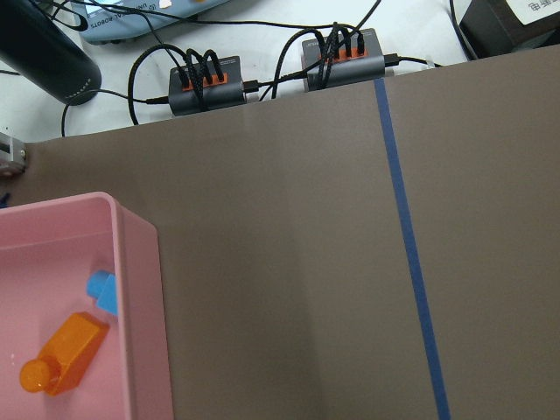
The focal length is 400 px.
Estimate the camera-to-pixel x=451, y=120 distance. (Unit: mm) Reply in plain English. Depth: 393 mm.
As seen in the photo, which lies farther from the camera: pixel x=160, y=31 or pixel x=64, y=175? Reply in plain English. That would be pixel x=160, y=31.
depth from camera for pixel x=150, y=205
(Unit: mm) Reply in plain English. 407 mm from the camera.
